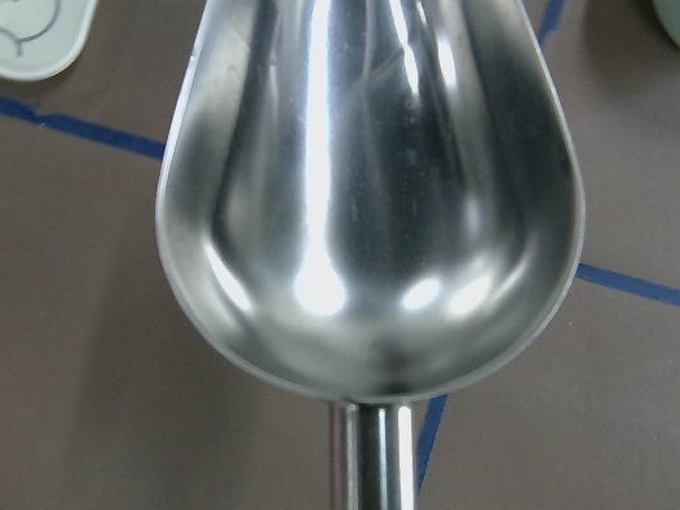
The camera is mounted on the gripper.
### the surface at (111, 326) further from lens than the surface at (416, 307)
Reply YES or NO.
YES

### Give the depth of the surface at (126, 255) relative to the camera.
Seen from the camera, the surface at (126, 255) lies at a depth of 33.2 centimetres.

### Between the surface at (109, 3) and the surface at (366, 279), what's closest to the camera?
From the camera's viewpoint, the closer of the surface at (109, 3) and the surface at (366, 279) is the surface at (366, 279).

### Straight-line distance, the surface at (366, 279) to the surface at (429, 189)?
Measured in 3D, the distance from the surface at (366, 279) to the surface at (429, 189) is 3.0 centimetres.

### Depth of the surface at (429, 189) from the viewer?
From where the picture was taken, the surface at (429, 189) is about 15.8 centimetres away.

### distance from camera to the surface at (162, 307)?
From where the picture was taken, the surface at (162, 307) is about 33.6 centimetres away.

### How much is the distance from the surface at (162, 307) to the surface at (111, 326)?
The actual distance between the surface at (162, 307) and the surface at (111, 326) is close to 3.0 centimetres.

